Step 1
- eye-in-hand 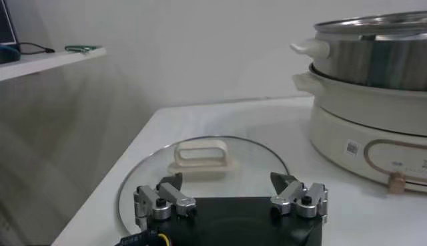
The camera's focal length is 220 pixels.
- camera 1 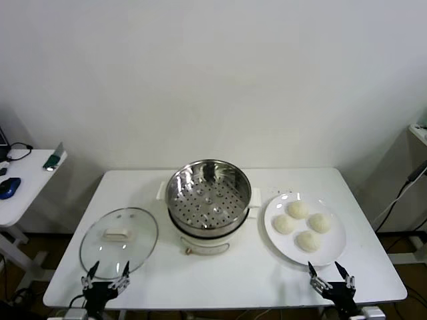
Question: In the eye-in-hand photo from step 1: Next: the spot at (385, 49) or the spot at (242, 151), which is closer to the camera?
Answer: The spot at (385, 49).

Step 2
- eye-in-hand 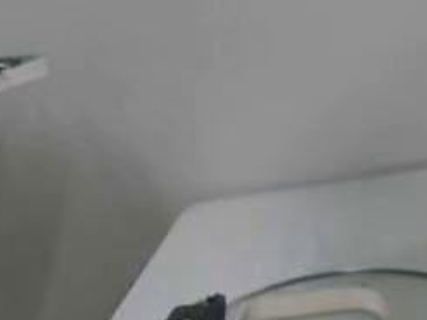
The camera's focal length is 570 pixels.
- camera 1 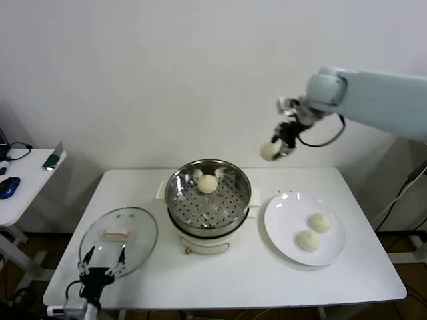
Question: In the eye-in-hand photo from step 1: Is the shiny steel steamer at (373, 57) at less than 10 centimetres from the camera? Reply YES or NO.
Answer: NO.

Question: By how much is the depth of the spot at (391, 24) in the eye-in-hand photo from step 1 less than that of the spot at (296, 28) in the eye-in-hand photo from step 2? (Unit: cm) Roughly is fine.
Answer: 40 centimetres.

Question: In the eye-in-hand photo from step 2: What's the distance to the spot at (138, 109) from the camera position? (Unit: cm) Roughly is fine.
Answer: ~72 centimetres.

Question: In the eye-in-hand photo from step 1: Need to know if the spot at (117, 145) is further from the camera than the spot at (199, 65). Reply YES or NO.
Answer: YES.

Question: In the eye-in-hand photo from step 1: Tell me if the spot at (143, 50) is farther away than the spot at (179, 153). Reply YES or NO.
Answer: YES.

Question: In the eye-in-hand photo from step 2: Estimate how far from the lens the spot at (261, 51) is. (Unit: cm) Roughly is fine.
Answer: ~66 centimetres.

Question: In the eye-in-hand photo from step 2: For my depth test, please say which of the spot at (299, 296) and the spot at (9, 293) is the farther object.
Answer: The spot at (9, 293).

